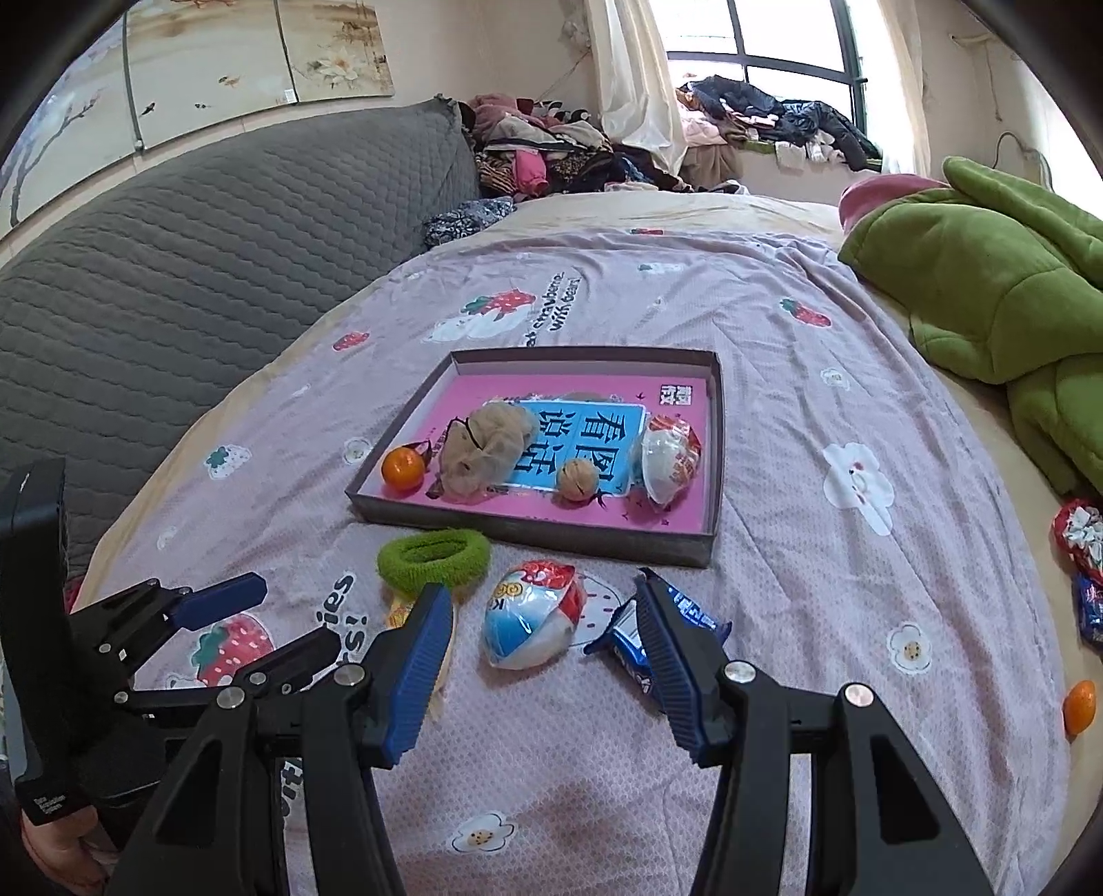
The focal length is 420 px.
Does the snack at (534, 608) fit in 0.81 inches of space side to side? (Y/N)

N

Ranking the grey quilted headboard at (311, 197) and the snack at (534, 608) by distance from the camera, which comes out farther?

The grey quilted headboard is further.

What is the depth value of the blue packet at (622, 633) in inches?

I'd estimate 8.4 inches.

